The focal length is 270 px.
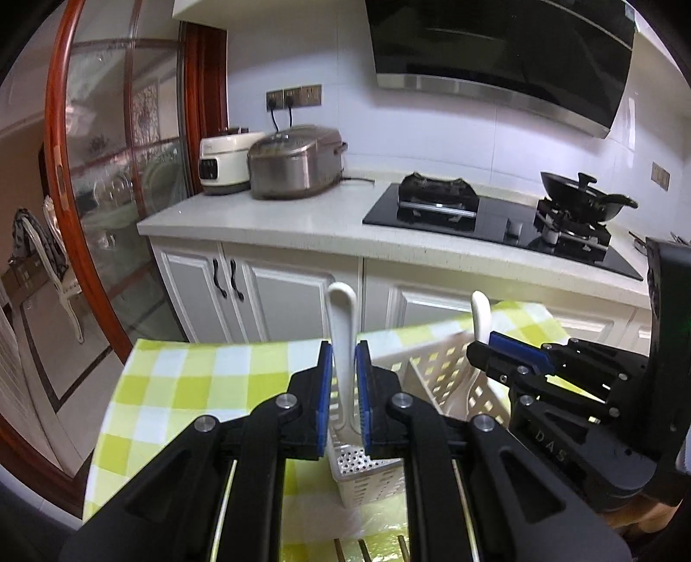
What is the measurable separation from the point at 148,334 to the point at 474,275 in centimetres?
127.2

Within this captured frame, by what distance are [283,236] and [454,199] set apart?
0.432 metres

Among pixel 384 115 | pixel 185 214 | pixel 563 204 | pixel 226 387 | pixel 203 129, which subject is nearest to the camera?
pixel 226 387

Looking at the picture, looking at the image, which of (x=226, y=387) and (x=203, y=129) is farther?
(x=203, y=129)

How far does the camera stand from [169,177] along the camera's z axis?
3.124ft

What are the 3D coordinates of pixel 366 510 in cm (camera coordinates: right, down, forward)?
(2.0, 21.9, 19.0)

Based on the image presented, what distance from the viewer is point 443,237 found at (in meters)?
0.500

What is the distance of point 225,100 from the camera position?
0.941m

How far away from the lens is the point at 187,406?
0.283 meters

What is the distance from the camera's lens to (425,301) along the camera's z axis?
55.5cm

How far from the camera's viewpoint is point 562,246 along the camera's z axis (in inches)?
19.10

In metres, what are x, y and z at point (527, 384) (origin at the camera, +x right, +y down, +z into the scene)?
(0.093, 0.051, 0.106)

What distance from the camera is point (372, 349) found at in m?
0.381

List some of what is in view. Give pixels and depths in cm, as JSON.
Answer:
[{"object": "white counter", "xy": [277, 225], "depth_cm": 56.9}, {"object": "yellow-checked tablecloth", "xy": [182, 389], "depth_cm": 30.3}, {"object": "white slotted basket", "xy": [436, 368], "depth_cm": 20.7}, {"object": "slim white spoon", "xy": [342, 311], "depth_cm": 13.8}, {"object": "black hob", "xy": [497, 216], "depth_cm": 62.3}]

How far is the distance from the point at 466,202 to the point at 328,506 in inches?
26.74

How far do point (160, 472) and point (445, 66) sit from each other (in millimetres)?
979

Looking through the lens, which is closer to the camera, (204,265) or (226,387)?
(226,387)

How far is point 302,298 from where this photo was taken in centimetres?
65.4
